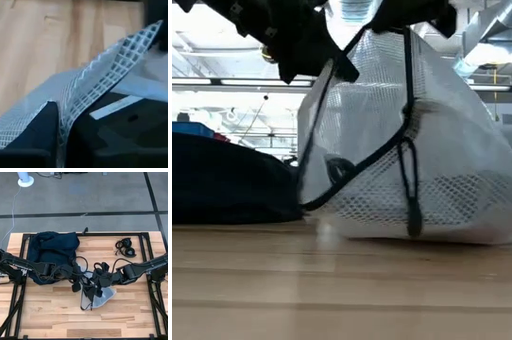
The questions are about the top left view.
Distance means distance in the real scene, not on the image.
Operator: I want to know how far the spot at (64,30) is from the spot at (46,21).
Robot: 0.050 m
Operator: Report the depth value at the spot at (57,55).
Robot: 0.371 m
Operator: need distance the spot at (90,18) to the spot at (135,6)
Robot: 0.123 m
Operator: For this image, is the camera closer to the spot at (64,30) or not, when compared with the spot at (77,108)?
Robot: no
